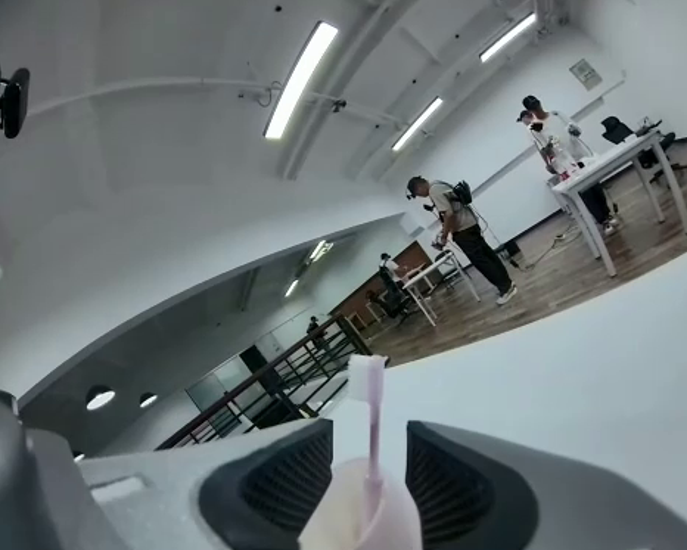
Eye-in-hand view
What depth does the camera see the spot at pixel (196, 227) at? Depth: 2.585 meters.
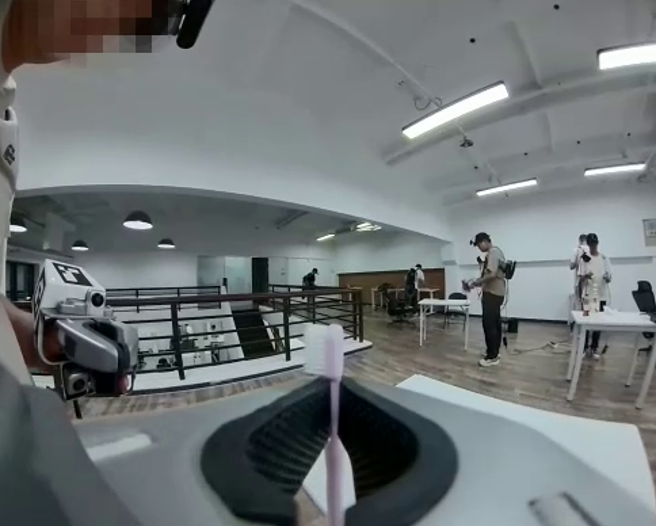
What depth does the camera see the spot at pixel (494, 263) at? Depth: 2.129 meters.
